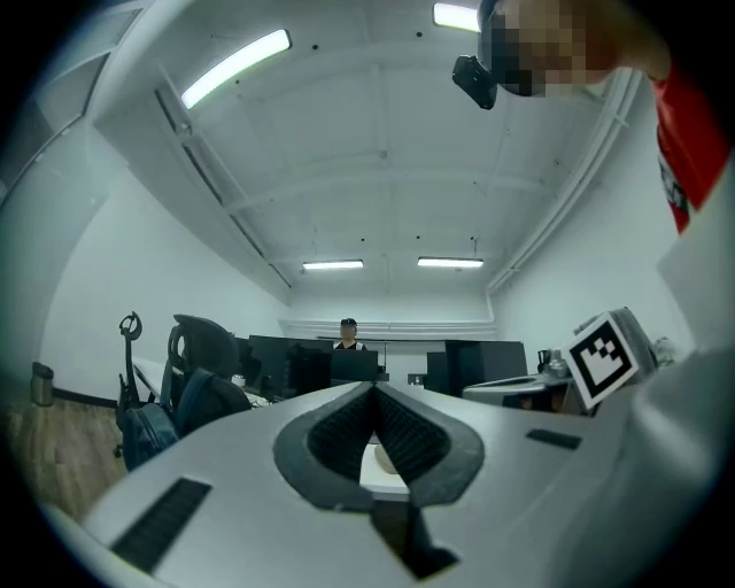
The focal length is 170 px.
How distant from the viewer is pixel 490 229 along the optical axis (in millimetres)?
2605

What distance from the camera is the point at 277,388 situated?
814mm

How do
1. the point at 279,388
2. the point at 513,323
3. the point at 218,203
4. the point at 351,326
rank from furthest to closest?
the point at 513,323 > the point at 218,203 > the point at 351,326 > the point at 279,388

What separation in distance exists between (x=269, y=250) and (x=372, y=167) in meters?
3.026

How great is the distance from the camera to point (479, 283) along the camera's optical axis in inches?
150.91

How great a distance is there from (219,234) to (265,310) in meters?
1.852

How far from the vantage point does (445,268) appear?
3.615m

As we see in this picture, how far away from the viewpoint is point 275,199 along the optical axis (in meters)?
2.368

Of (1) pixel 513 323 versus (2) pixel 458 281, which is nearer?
(1) pixel 513 323

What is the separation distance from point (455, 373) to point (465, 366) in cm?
6.8

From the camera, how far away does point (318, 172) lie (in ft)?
6.962

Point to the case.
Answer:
[385, 462]

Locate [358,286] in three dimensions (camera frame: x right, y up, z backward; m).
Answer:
(-0.244, 0.176, -4.327)

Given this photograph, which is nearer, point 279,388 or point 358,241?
point 279,388

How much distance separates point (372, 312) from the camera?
4.030 meters

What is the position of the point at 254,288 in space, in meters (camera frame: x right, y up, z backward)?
(-2.411, 0.099, -3.278)

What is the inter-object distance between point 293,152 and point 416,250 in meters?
2.637

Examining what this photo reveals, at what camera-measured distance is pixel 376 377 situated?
3.724ft
